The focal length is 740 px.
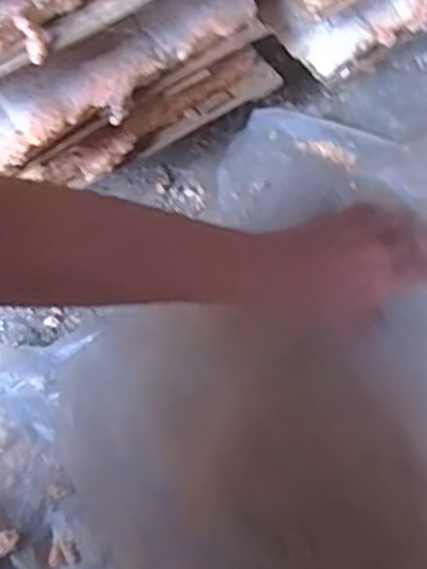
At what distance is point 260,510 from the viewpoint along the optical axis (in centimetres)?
51.1

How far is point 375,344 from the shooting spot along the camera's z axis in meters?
0.527

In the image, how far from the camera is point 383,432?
510mm

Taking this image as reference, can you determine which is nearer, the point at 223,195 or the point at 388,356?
the point at 388,356

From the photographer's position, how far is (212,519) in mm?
517

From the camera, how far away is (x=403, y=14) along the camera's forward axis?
563mm

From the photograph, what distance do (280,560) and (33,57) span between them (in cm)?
34.8

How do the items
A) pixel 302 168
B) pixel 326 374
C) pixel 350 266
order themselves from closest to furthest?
pixel 350 266, pixel 326 374, pixel 302 168

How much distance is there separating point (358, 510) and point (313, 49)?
347 mm

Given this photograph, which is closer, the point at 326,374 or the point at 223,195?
the point at 326,374

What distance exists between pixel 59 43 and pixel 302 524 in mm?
339

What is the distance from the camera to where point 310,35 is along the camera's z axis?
0.578 m

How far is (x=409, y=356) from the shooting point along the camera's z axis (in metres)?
0.522

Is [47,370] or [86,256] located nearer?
[86,256]

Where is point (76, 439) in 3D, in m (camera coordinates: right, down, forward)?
(-0.095, 0.108, 0.547)

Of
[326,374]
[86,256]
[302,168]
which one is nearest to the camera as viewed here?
[86,256]

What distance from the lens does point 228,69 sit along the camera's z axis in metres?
0.584

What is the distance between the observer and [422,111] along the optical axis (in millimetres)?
586

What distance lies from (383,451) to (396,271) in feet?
0.401

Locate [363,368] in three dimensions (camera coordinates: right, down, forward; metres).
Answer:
(0.106, 0.059, 0.522)

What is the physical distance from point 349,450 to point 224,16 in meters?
0.311

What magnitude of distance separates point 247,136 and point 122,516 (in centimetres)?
29.6

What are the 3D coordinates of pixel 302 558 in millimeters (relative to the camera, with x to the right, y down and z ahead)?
(59, 176, 497)
